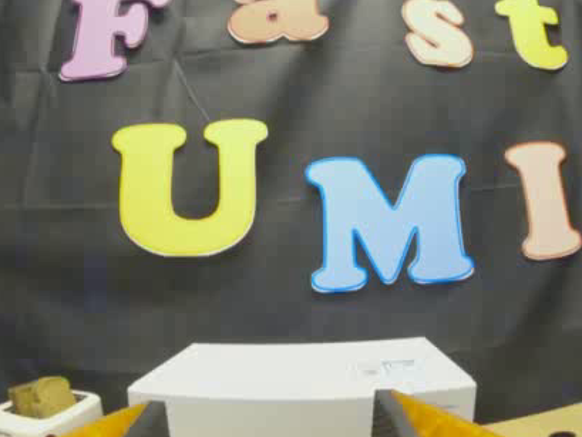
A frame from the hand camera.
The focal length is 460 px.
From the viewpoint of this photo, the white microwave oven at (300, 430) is 49.7 cm away.
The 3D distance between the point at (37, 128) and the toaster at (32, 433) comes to 79.4 cm.
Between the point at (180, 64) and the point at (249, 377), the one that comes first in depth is the point at (249, 377).
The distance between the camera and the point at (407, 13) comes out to 102.4 cm.
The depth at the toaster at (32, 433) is 50.7 cm.
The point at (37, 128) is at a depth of 96.4 cm.
